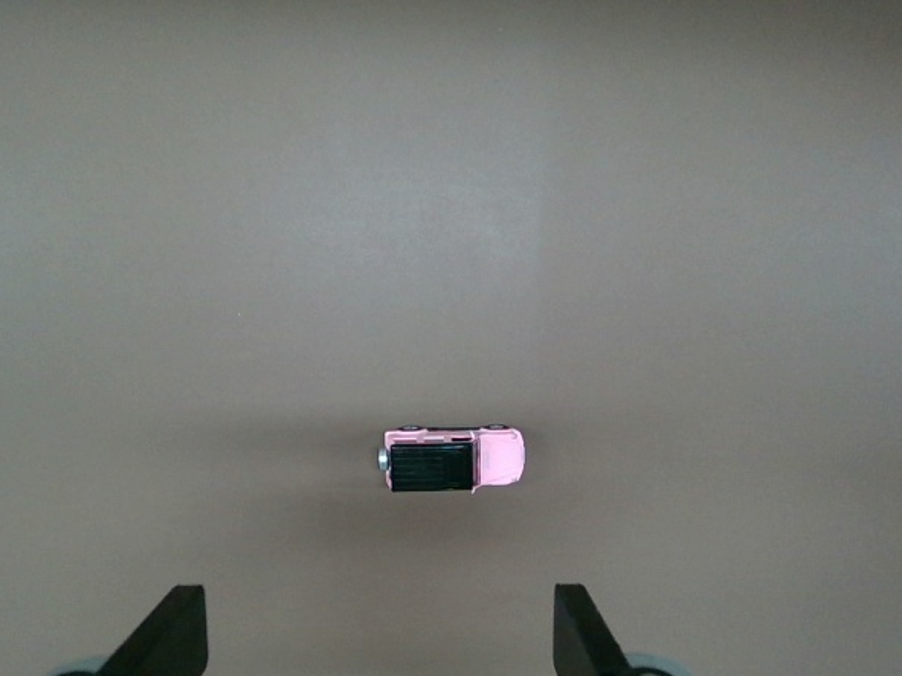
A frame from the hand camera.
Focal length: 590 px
In this image, the pink jeep toy sits on the gripper's right.
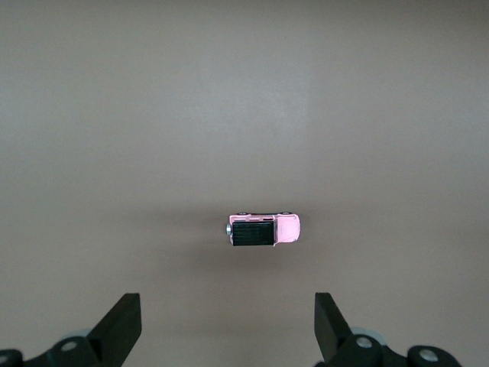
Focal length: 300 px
In this image, the pink jeep toy sits on the gripper's right.
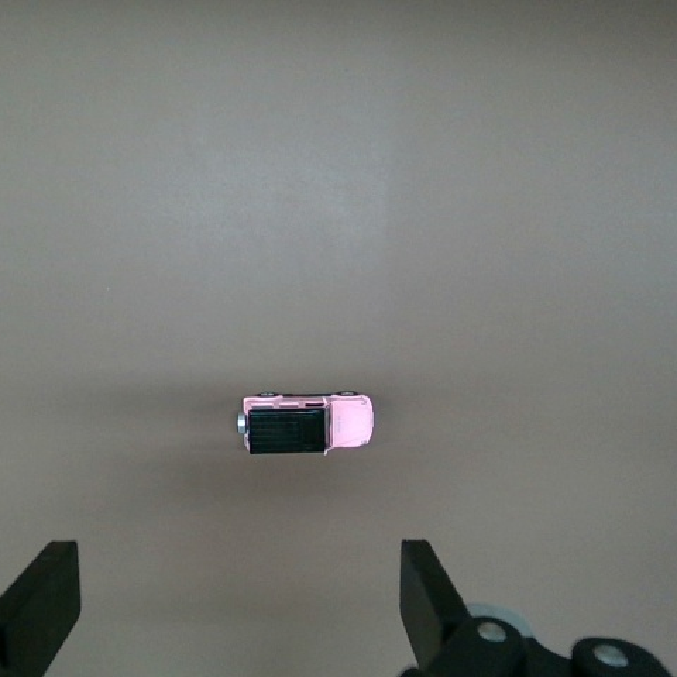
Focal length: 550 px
In this image, the pink jeep toy sits on the gripper's right.
